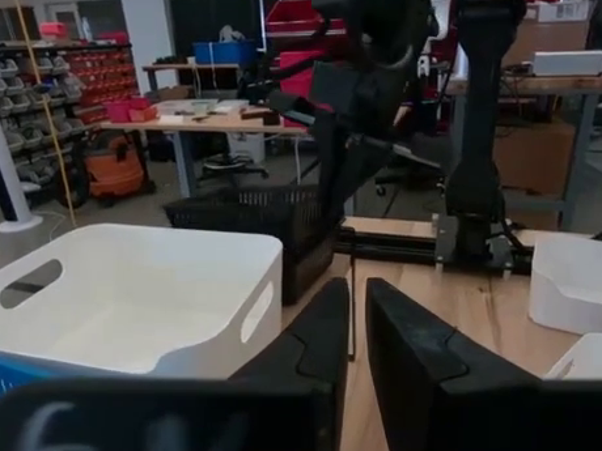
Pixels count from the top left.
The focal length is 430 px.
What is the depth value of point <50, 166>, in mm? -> Maybe 3803 millimeters.
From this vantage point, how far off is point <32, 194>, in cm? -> That's 370.2 centimeters.
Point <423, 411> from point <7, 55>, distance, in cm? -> approx 449.1 centimeters
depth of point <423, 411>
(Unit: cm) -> Point <423, 411> sits about 6.6 centimeters away.
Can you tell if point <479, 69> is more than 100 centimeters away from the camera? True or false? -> False
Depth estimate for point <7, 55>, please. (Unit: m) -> 3.578 meters.
